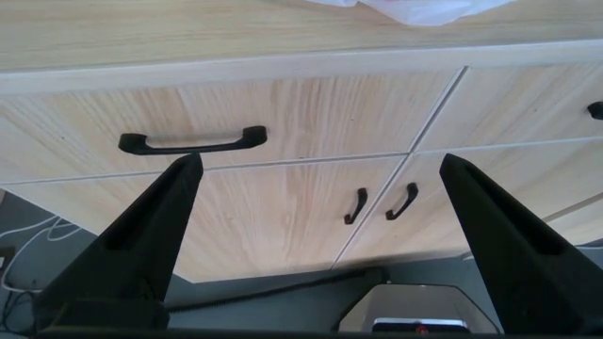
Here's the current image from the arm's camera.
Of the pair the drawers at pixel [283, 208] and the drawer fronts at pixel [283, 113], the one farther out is the drawers.
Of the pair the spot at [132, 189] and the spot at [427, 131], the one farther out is the spot at [132, 189].
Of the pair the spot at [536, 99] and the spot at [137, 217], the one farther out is the spot at [536, 99].
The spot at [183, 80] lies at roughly 8.6 inches from the camera.
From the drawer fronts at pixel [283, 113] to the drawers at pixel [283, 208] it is 8.9 inches.
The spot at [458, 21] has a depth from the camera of 8.7 inches.
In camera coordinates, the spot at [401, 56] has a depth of 8.7 inches.
